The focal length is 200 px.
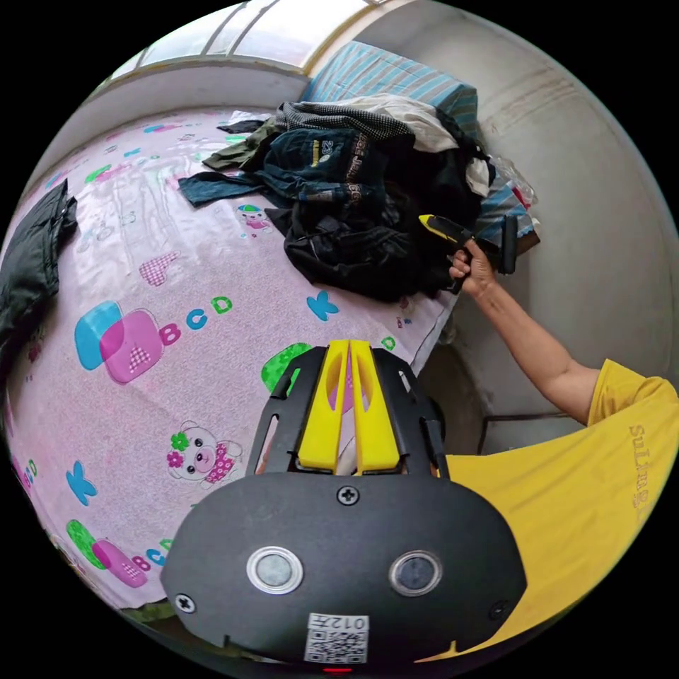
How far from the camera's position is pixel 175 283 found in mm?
336

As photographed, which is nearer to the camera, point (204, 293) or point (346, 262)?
point (204, 293)

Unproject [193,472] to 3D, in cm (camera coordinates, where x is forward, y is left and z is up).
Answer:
(23.9, 25.4, -21.7)

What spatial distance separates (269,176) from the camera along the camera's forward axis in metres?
0.53

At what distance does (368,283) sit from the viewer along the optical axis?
56.4cm

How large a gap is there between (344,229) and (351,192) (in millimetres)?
144

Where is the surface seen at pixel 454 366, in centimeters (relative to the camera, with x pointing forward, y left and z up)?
(238.8, -149.6, -27.7)

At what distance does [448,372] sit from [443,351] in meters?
0.27

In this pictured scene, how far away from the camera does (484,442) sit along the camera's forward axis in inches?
88.54

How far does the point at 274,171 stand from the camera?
0.52 metres

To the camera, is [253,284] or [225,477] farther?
[253,284]

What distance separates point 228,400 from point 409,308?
66.2 cm

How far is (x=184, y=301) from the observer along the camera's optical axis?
335 mm

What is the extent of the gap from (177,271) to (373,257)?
504 millimetres

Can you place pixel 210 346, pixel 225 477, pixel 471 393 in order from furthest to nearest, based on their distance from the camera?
pixel 471 393
pixel 210 346
pixel 225 477

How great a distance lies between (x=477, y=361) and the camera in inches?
87.87

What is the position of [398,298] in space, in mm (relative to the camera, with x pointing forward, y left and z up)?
(686, -204, 166)

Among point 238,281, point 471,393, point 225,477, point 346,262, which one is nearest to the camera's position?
point 225,477

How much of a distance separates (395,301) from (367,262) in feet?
0.71

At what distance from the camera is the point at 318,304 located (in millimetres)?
509

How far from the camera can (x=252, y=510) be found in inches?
1.62

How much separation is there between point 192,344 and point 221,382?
96 mm

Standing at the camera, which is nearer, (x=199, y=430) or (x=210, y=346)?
(x=199, y=430)
